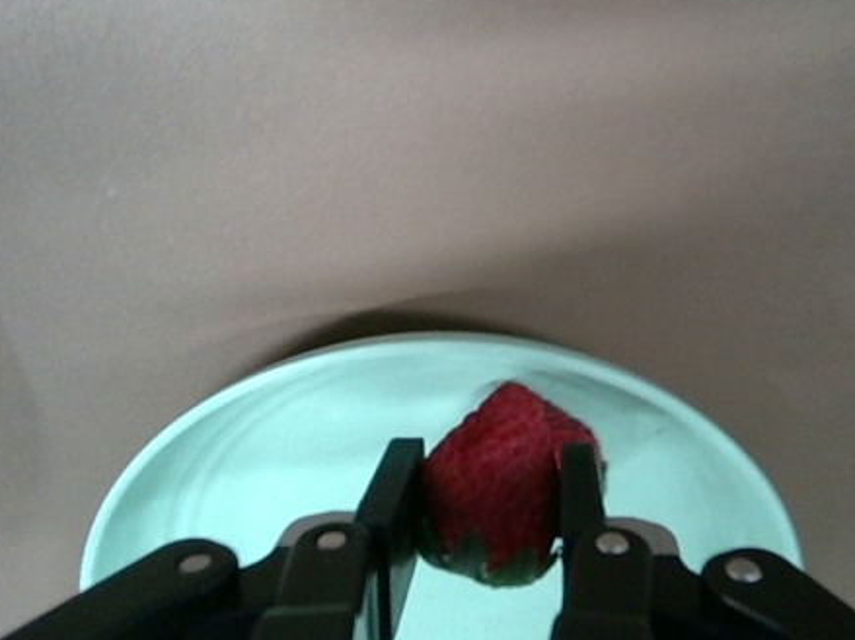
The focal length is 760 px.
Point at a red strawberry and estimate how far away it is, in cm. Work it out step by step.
Pixel: (489, 477)
Endpoints: (460, 573), (540, 398)
Size in pixels = sqrt((540 - 460)^2 + (573 - 398)^2) = 192 px
Physical size: about 3.7 cm
Depth = focal length * physical size / size in pixels = 760 * 3.7 / 192 = 14.6 cm
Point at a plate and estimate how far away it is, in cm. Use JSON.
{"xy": [283, 448], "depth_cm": 20.9}
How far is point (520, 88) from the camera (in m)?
0.176
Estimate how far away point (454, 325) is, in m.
0.201
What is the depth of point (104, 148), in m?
0.177
